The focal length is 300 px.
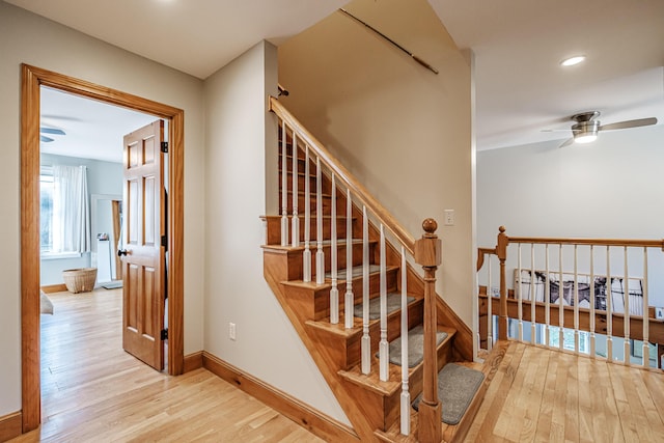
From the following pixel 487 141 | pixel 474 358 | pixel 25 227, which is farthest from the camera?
pixel 487 141

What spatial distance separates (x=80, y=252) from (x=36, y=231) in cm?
513

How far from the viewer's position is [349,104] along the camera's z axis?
9.91ft

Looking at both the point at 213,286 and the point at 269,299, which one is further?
the point at 213,286

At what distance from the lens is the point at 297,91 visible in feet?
11.5

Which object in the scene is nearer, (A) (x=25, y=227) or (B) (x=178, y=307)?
(A) (x=25, y=227)

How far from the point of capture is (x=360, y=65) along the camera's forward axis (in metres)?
2.91

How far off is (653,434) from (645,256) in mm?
1451

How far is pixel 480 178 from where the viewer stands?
5629mm

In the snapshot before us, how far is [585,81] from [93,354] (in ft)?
17.5

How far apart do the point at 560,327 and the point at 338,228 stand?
7.93 ft

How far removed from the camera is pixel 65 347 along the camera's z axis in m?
3.03

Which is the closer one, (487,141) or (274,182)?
(274,182)

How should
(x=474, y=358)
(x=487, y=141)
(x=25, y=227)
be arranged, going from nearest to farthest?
(x=25, y=227) → (x=474, y=358) → (x=487, y=141)

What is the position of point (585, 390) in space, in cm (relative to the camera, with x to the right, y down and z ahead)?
(182, 121, 217)

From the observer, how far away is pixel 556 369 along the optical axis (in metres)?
2.48

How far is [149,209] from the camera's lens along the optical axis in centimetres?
261

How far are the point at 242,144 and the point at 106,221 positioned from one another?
5.73 m

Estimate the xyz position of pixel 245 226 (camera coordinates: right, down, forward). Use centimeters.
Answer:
(-63, 4, 221)

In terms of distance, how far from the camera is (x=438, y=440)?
1388mm

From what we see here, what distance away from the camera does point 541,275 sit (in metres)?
5.06

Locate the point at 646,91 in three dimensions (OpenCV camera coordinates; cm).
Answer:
(326, -134, 313)

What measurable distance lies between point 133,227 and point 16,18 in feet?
5.39
